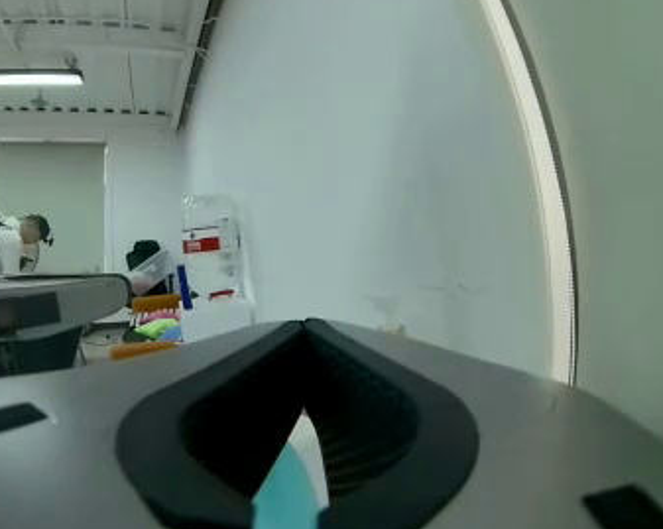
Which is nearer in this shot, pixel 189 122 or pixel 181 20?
pixel 181 20

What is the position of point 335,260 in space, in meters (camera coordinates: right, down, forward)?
(0.009, -0.008, 0.678)

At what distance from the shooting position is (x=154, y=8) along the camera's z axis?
1438mm

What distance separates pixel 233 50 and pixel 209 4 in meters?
0.745

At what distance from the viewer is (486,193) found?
0.352m

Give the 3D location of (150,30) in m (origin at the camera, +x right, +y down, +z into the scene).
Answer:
(-1.514, -1.838, 1.666)

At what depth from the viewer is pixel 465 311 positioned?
41.5 centimetres

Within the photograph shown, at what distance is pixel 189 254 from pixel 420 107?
1059mm

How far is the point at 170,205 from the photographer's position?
3610 millimetres

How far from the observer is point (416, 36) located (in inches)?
14.52

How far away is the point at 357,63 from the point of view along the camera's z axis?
1.633ft

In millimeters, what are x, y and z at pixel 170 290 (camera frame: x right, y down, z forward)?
(-2004, 404, 3541)

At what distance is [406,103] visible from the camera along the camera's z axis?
423mm

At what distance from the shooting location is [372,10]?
1.395ft

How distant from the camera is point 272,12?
78.5cm

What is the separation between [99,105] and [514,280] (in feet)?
14.490

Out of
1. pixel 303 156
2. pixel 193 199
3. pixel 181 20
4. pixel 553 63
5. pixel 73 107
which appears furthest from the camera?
pixel 73 107

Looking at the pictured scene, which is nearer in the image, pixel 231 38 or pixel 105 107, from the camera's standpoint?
pixel 231 38

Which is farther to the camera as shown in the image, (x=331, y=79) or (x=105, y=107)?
(x=105, y=107)

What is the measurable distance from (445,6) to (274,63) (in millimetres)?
701

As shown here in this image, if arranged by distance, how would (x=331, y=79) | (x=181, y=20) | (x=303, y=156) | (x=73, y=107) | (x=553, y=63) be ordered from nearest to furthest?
(x=553, y=63) < (x=331, y=79) < (x=303, y=156) < (x=181, y=20) < (x=73, y=107)

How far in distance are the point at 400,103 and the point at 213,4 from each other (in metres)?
2.093

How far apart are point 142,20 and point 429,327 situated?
2755 millimetres
